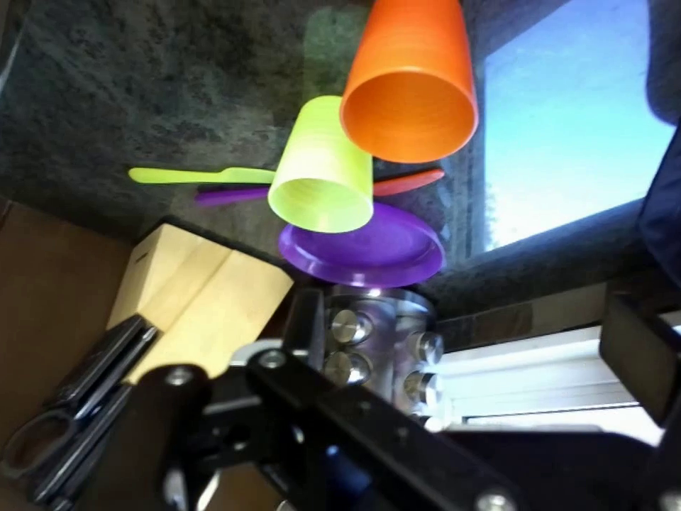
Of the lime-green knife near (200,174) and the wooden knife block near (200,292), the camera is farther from the wooden knife block.
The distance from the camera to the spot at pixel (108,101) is 43.6cm.
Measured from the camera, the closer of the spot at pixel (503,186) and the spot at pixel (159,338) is the spot at pixel (503,186).
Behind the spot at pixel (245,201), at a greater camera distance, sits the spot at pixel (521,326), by 12.3cm.
